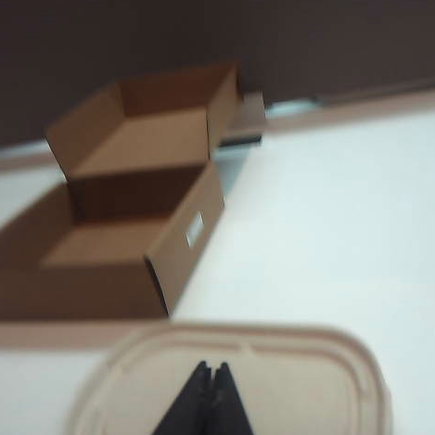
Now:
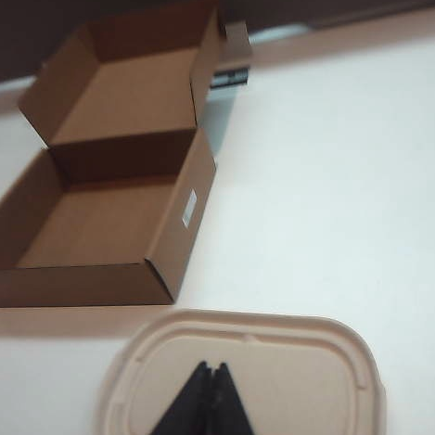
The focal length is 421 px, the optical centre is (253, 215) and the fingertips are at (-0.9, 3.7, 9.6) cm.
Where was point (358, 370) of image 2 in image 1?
[360, 377]
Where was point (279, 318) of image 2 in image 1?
[280, 328]
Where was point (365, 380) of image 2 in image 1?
[369, 387]
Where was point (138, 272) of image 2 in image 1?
[137, 274]
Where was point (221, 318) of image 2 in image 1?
[219, 329]
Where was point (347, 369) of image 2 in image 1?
[349, 377]
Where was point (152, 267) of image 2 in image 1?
[151, 269]
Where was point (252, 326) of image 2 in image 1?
[252, 337]
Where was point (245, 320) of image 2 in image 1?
[244, 330]
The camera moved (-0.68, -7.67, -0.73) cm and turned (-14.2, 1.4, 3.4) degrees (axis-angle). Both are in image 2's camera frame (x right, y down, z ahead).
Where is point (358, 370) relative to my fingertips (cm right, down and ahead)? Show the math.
Match in image 1: (360, 377)
Lens distortion: small
Corrected for the turn = (360, 377) rotated by (14.2, -1.4, -3.4) degrees = (349, 259)
Parallax in y = 259 − 370 = -111 px
Pixels from centre = 259 − 215 = 44 px
Depth = (focal length × move down − pixels from centre × move ahead) / parallax = (421 × (-7.67) − 44 × (-0.73)) / (-111) = (-3229.07 − (-32.12)) / (-111) = -3196.95 / (-111) = 28.8 cm
Right of the camera = (x − centre x) × depth / focal length = (358 − 253) × 28.8 / 421 = 7.2 cm
Down from the camera = (y − centre y) × depth / focal length = (370 − 215) × 28.8 / 421 = 10.6 cm
Offset = (right, down, depth) − fingertips = (7.2, 10.6, 28.8) − (-0.9, 3.7, 9.6) = (8.1, 6.9, 19.2) cm
Between the fingers? no
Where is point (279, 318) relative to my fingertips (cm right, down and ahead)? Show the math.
Match in image 1: (280, 328)
Lens distortion: small
Corrected for the turn = (280, 328) rotated by (14.2, -1.4, -3.4) degrees = (272, 220)
Parallax in y = 220 − 318 = -98 px
Pixels from centre = 220 − 215 = 5 px
Depth = (focal length × move down − pixels from centre × move ahead) / parallax = (421 × (-7.67) − 5 × (-0.73)) / (-98) = (-3229.07 − (-3.65)) / (-98) = -3225.42 / (-98) = 32.9 cm
Right of the camera = (x − centre x) × depth / focal length = (279 − 253) × 32.9 / 421 = 2.0 cm
Down from the camera = (y − centre y) × depth / focal length = (318 − 215) × 32.9 / 421 = 8.0 cm
Offset = (right, down, depth) − fingertips = (2.0, 8.0, 32.9) − (-0.9, 3.7, 9.6) = (2.9, 4.3, 23.3) cm
Between the fingers? no
